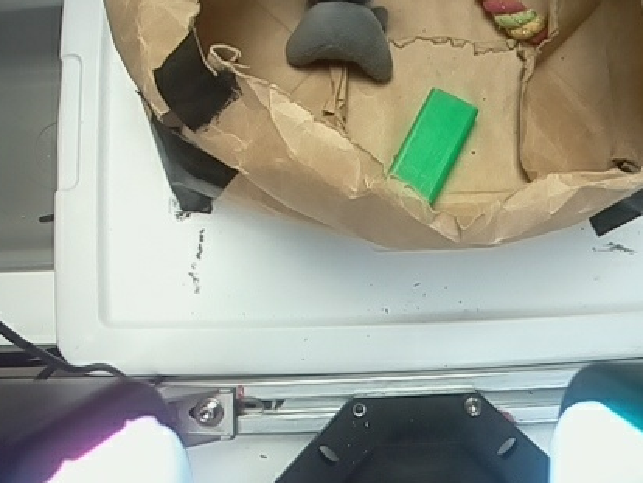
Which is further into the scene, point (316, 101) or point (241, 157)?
point (316, 101)
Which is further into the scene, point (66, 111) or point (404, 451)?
point (66, 111)
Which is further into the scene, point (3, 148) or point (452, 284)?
point (3, 148)
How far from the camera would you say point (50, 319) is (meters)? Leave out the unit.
0.308
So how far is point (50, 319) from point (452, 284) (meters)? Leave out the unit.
0.238
